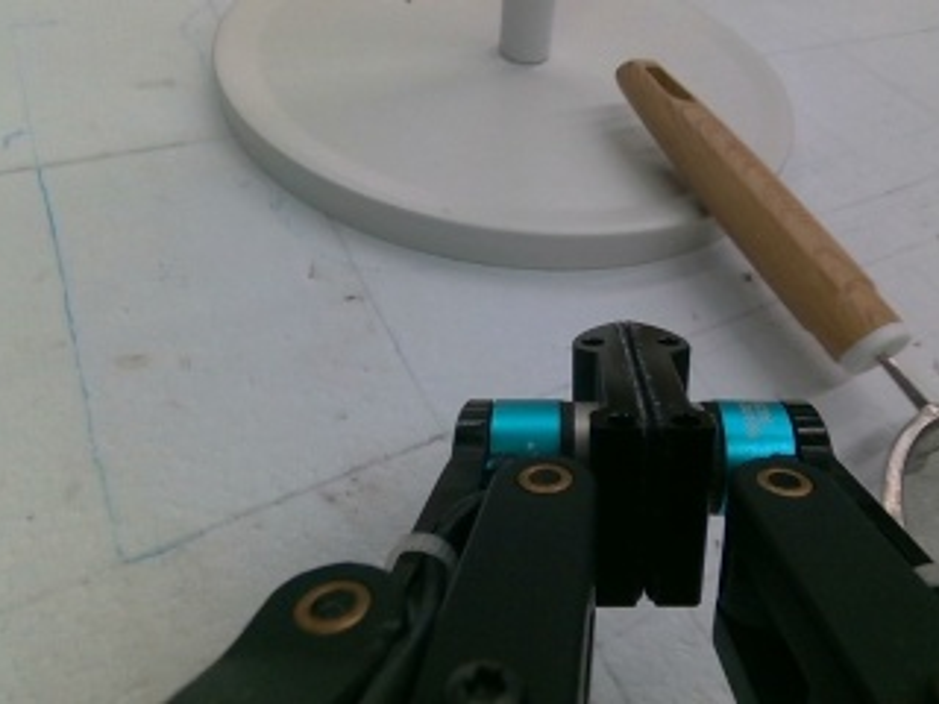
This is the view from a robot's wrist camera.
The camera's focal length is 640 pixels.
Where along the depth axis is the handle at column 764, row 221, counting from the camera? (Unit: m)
roughly 0.17 meters
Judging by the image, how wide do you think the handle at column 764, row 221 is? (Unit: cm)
roughly 2 centimeters
